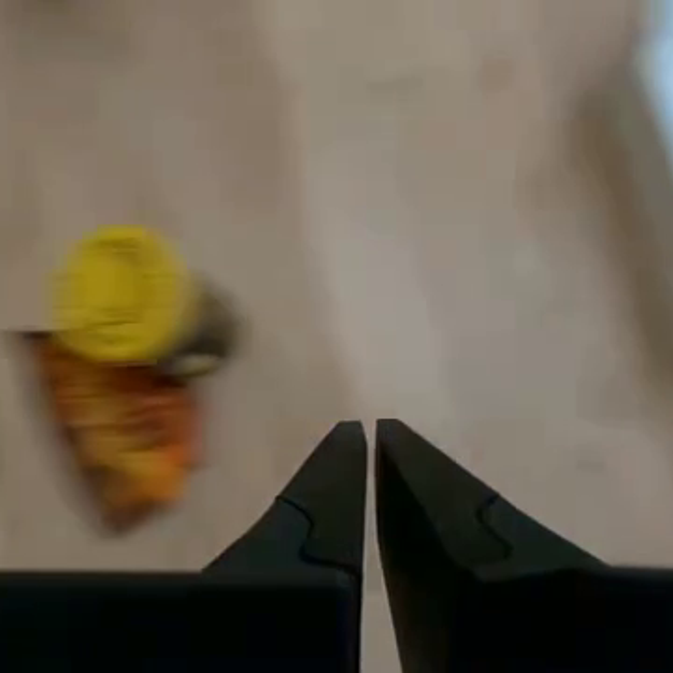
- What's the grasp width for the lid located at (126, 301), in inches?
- 1.8 in or so.
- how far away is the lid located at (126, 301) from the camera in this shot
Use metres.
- I'd estimate 0.206 m.
